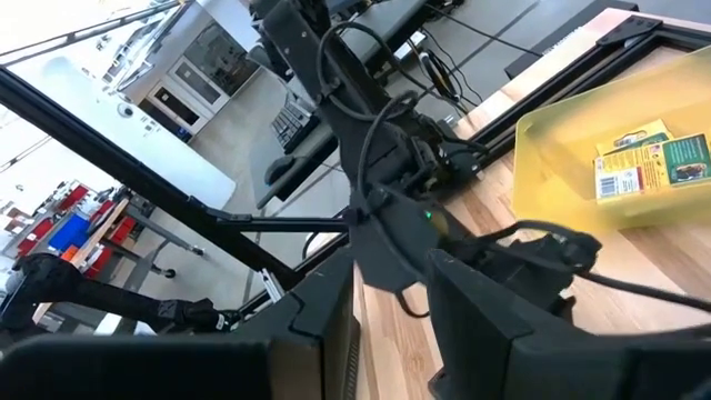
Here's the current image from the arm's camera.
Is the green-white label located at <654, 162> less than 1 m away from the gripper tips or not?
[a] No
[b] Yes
[b]
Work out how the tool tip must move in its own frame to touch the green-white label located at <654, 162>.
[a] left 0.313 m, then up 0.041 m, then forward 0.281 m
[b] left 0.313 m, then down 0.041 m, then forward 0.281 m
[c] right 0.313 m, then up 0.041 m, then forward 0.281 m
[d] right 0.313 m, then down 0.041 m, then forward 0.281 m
[d]
